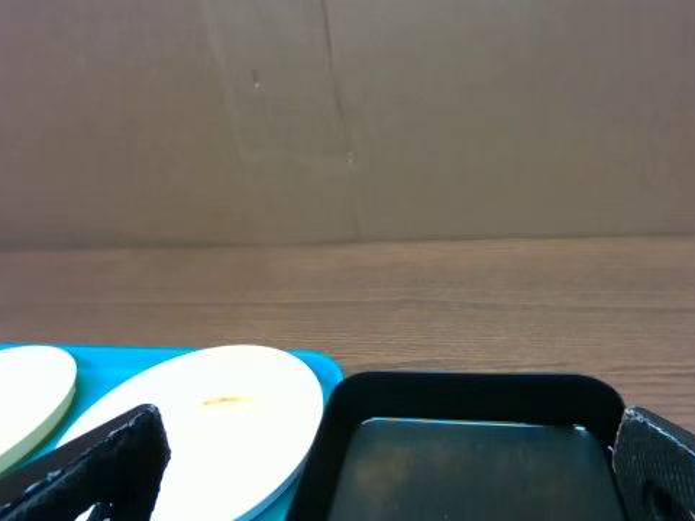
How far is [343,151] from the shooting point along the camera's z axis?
0.607 m

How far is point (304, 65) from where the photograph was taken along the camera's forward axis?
56.8cm

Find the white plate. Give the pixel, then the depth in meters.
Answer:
[212,413], 0.379 meters

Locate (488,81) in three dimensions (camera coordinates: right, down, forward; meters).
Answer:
(0.162, -0.204, 0.522)

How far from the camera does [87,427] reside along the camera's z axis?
1.184ft

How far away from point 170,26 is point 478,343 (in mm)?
522

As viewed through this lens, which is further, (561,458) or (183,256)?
(183,256)

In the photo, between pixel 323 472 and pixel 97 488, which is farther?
pixel 323 472

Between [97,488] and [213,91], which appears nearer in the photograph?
[97,488]

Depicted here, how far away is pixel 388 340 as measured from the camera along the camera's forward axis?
0.443 metres

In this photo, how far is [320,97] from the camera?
58.2cm

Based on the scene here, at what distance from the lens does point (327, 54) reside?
55.6 cm

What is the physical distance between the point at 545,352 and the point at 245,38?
488 millimetres

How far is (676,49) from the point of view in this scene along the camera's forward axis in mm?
458

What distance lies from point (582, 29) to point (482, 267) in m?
0.277

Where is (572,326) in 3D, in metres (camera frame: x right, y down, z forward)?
(0.208, 0.061, 0.416)

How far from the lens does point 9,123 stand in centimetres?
73.0

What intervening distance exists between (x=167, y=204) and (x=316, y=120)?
0.274 metres
